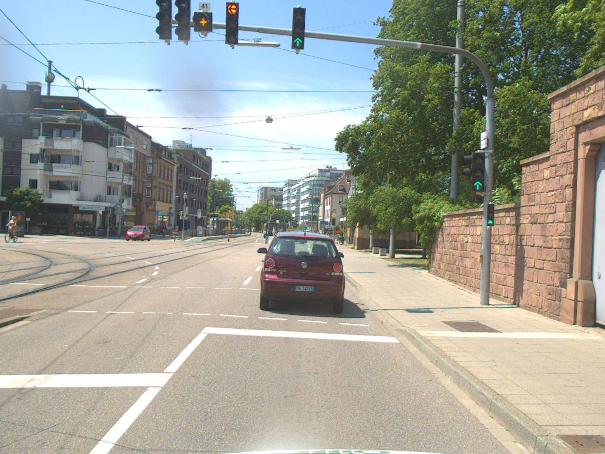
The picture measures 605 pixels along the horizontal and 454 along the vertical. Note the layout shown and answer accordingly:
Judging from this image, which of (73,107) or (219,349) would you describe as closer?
(219,349)

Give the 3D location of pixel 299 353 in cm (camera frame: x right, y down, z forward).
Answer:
(-4, 152, 775)

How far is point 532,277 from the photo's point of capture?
480 inches

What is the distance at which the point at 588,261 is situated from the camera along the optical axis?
33.2ft

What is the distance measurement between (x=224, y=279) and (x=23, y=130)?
5976 cm

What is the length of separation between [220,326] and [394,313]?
395 centimetres

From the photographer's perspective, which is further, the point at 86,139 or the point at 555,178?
the point at 86,139

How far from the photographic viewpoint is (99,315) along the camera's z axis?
412 inches

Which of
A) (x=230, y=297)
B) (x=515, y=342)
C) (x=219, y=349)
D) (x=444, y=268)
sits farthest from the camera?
(x=444, y=268)

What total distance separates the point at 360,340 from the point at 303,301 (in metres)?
2.37

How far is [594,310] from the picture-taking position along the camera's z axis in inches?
391

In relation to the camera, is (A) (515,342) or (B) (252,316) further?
(B) (252,316)

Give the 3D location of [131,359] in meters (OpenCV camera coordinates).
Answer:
(-1.93, 1.42, 6.89)

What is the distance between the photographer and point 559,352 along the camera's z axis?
745 centimetres

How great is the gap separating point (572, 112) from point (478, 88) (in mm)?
15553

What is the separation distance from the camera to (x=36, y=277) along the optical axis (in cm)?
1787

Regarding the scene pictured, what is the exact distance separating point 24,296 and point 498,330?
32.3ft

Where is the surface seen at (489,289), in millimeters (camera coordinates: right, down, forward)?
(4034, 1277, 13134)

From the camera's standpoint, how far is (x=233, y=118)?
133 feet

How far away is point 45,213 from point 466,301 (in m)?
64.2

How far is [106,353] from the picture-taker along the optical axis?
7.22 m

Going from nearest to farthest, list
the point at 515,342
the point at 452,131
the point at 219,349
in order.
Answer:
the point at 219,349 < the point at 515,342 < the point at 452,131

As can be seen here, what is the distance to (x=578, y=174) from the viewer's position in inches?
408
